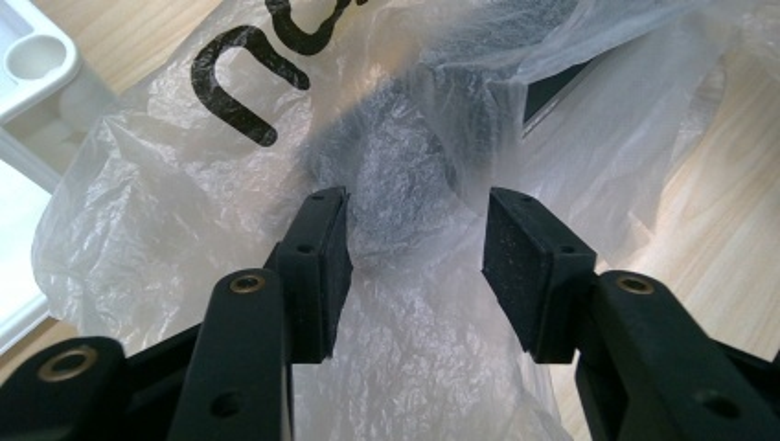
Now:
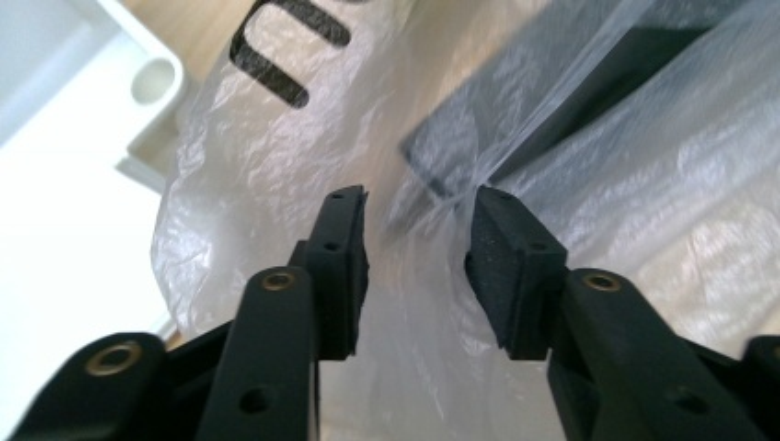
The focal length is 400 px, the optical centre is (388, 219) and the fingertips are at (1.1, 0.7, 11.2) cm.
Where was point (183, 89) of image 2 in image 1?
[74, 70]
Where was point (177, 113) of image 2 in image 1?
[62, 94]
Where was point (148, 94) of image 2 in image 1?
[28, 71]
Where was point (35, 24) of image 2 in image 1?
out of view
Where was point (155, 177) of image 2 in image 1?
[30, 158]
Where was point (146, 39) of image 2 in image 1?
[32, 15]
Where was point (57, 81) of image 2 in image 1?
out of view
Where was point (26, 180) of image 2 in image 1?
out of view
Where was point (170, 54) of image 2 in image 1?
[60, 33]
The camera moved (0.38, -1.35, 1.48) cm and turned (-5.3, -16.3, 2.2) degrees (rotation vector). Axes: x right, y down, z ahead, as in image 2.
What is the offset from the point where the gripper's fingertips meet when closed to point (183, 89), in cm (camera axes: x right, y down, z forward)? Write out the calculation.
In image 1: (74, 70)
Lens distortion: small
Corrected for the turn = (74, 70) rotated by (5.3, 16.3, -2.2) degrees = (216, 63)
Parallax in x = 216 - 183 = 33 px
Pixels from centre = 216 - 388 = -172 px
Depth = (focal length × move right - pixels from centre × move ahead) / parallax = (400 × 0.38 - (-172) × 1.48) / 33 = (152 - (-254.56)) / 33 = 406.56 / 33 = 12.3 cm
Right of the camera = (x - centre x) × depth / focal length = (183 - 388) × 12.3 / 400 = -6.3 cm
Down from the camera = (y - centre y) × depth / focal length = (89 - 219) × 12.3 / 400 = -4.0 cm
Offset = (right, down, depth) - fingertips = (-6.3, -4.0, 12.3) - (1.1, 0.7, 11.2) = (-7.4, -4.7, 1.1) cm
Would closing now pinch that exact spot? no
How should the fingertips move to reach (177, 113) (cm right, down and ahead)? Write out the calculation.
In image 1: (62, 94)
Lens distortion: small
Corrected for the turn = (62, 94) rotated by (5.3, 16.3, -2.2) degrees = (209, 85)
Parallax in x = 209 - 177 = 32 px
Pixels from centre = 209 - 388 = -179 px
Depth = (focal length × move right - pixels from centre × move ahead) / parallax = (400 × 0.38 - (-179) × 1.48) / 32 = (152 - (-264.92)) / 32 = 416.92 / 32 = 13.0 cm
Right of the camera = (x - centre x) × depth / focal length = (177 - 388) × 13.0 / 400 = -6.9 cm
Down from the camera = (y - centre y) × depth / focal length = (113 - 219) × 13.0 / 400 = -3.4 cm
Offset = (right, down, depth) - fingertips = (-6.9, -3.4, 13.0) - (1.1, 0.7, 11.2) = (-8.0, -4.1, 1.8) cm
Would closing now pinch that exact spot? no
